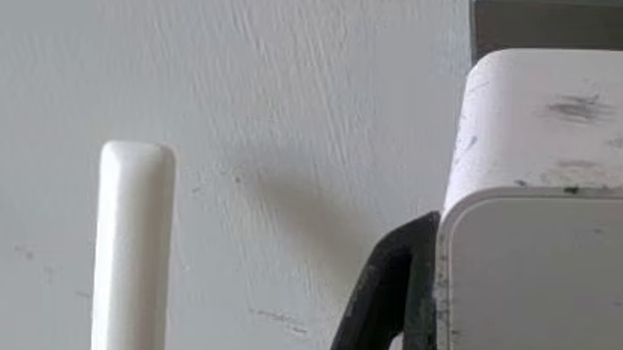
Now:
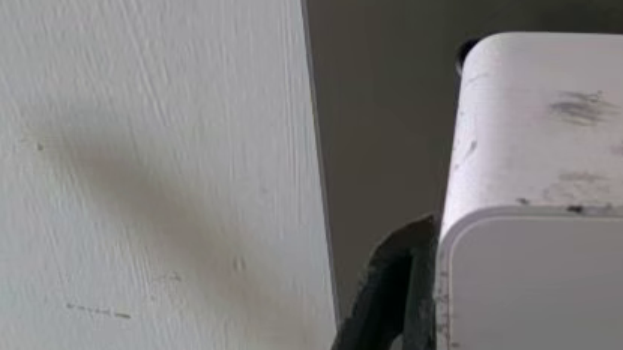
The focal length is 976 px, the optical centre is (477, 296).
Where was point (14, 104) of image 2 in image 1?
[218, 143]
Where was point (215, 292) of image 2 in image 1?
hidden
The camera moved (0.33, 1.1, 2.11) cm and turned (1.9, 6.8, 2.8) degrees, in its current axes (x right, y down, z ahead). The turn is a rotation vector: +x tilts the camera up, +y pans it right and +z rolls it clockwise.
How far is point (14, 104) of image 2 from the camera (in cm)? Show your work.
Match in image 1: (218, 143)
Lens distortion: small
Without the rotation = (218, 143) rotated by (-1.9, -6.8, -2.8) degrees = (84, 187)
Disparity in y = 187 − 104 = 83 px
Pixels from centre = 187 − 296 = -109 px
Depth = (focal length × move down − pixels from centre × move ahead) / disparity = (976 × 1.1 − (-109) × 2.11) / 83 = (1073.6 − (-229.99)) / 83 = 1303.59 / 83 = 15.7 cm
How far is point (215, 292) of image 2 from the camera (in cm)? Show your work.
Match in image 1: hidden, so can't triangulate
Estimated depth ≈ 17.1 cm
